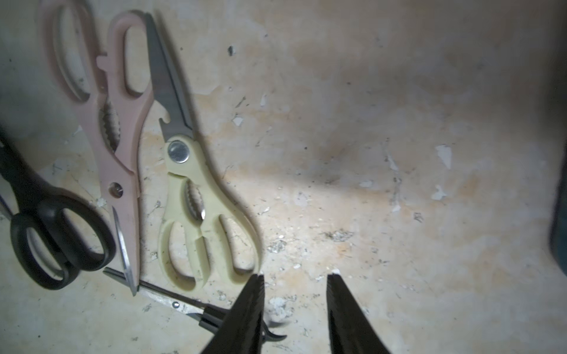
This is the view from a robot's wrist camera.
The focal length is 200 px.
From where the picture was taken, the spot at 179,40 is about 5.5 inches away.
From where the picture was taken, the spot at 110,233 is about 6.5 inches away.
From where the picture was taken, the spot at 148,21 is about 5.3 inches away.
From where the picture was taken, the spot at 511,184 is about 6.2 inches away.
From where the picture was taken, the spot at 394,208 is about 6.3 inches away.
From where the picture was taken, the spot at 155,164 is about 6.2 inches away.
The camera sees the spot at 458,219 at a depth of 6.4 inches.
